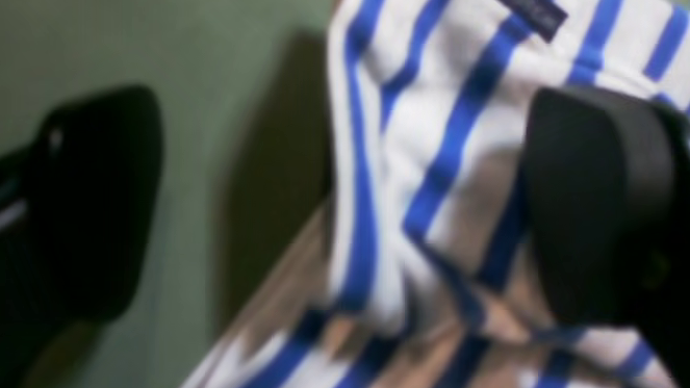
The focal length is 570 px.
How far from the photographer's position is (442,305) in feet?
0.356

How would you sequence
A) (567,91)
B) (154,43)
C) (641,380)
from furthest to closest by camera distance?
1. (154,43)
2. (641,380)
3. (567,91)

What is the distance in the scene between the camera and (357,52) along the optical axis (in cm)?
11.1

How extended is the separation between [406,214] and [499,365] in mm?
34

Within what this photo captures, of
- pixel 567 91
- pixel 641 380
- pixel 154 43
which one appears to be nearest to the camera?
pixel 567 91

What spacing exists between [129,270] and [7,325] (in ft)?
0.084

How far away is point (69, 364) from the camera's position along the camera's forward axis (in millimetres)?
120

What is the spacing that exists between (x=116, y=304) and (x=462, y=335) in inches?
2.50

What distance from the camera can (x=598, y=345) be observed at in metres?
0.108

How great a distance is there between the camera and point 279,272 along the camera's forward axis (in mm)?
130

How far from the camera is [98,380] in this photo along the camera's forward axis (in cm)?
12.1

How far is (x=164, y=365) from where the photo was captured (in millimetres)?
124

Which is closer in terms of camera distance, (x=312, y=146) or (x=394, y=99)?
(x=394, y=99)

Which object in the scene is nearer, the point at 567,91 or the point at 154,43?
the point at 567,91

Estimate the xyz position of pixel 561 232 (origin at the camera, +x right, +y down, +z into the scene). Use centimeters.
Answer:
(3.5, 0.6, 9.2)

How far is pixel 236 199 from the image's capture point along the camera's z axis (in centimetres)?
13.4

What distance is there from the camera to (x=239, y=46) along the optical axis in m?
0.142

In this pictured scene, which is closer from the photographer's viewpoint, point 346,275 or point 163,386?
point 346,275

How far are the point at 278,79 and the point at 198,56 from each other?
0.021 m

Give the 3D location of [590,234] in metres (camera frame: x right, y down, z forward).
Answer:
(0.035, 0.006, 0.082)

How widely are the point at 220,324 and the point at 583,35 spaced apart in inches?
4.05

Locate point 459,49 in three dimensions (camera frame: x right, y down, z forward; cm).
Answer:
(2.4, -3.0, 11.6)

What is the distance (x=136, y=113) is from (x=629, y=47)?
106 millimetres
